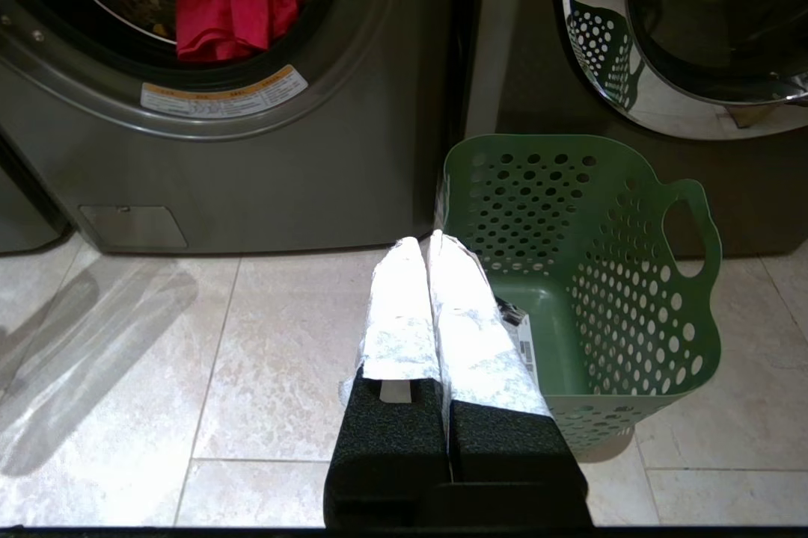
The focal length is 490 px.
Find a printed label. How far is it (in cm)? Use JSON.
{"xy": [215, 105], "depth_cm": 70.9}
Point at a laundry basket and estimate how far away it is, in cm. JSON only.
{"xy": [557, 200], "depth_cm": 74.7}
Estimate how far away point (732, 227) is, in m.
0.846
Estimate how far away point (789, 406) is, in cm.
75.0
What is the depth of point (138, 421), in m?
0.757
